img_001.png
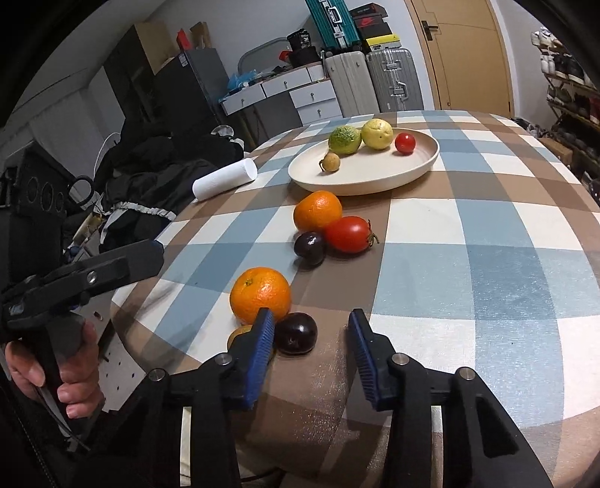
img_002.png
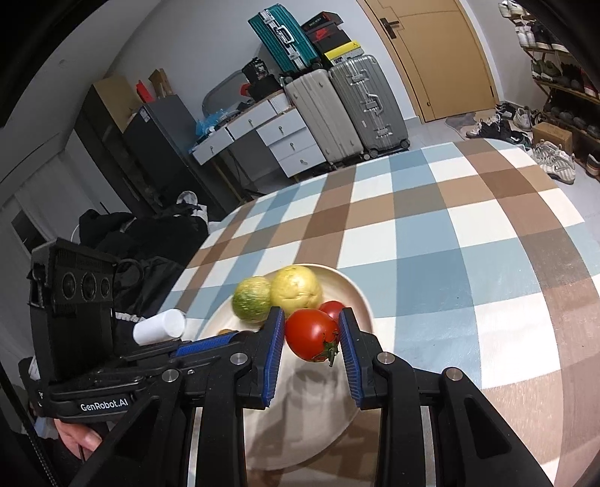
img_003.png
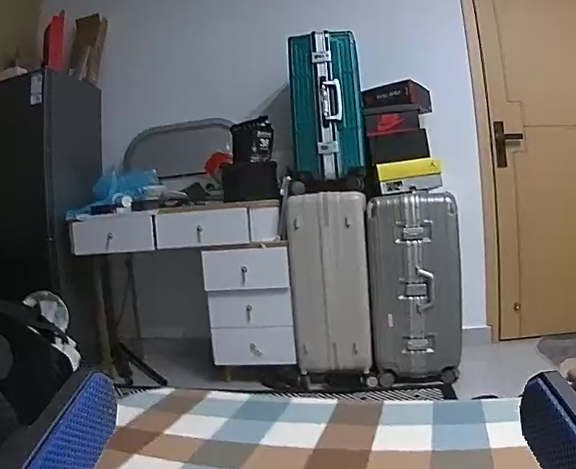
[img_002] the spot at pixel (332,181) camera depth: 17 in
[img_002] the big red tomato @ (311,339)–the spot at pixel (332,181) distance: 14 in
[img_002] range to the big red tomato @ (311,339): 5 in
